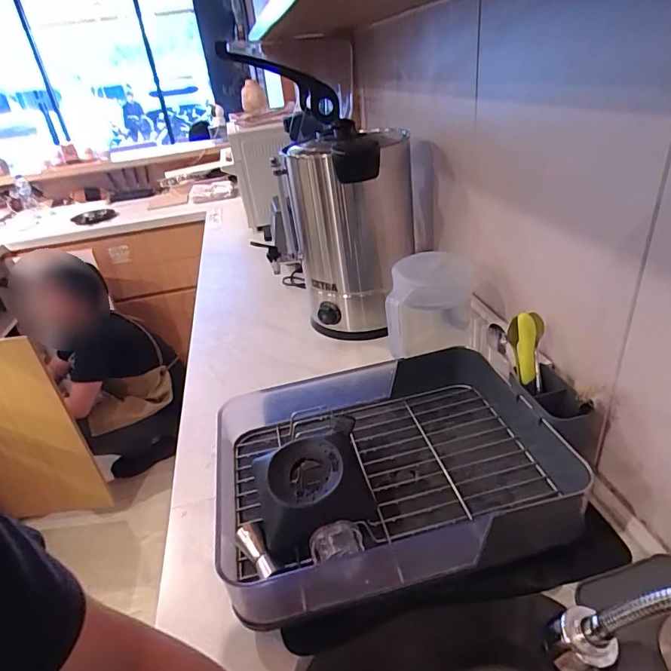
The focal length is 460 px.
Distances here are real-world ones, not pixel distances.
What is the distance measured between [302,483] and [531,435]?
33.1 cm

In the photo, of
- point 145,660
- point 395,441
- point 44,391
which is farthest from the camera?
point 44,391

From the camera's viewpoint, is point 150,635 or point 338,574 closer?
point 150,635

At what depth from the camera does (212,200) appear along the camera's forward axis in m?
2.220

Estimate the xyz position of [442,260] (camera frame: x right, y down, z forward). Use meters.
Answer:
(0.181, -0.126, 0.778)

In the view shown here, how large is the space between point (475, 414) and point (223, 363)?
0.573 metres

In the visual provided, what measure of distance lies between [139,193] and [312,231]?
74.61 inches

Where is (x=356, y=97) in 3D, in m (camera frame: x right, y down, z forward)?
(0.056, -0.647, 1.259)

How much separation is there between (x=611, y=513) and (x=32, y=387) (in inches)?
61.08

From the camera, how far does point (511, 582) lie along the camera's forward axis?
54.5cm

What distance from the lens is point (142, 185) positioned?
8.401 ft

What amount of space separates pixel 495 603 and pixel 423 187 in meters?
0.774

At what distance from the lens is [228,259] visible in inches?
62.54

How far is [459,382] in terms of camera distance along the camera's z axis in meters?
0.770

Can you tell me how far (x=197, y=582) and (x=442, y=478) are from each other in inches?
13.46

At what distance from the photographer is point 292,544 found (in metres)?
0.528

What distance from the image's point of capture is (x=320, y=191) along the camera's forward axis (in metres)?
0.910

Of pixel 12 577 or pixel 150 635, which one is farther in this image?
pixel 150 635

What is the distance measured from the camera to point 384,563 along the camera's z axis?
1.636ft

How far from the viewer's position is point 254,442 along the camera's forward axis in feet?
2.391

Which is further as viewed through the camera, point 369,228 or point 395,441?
point 369,228

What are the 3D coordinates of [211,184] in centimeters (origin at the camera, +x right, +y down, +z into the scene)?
(-61.3, -74.7, 228.9)

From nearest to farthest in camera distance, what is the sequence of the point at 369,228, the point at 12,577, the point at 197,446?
1. the point at 12,577
2. the point at 197,446
3. the point at 369,228
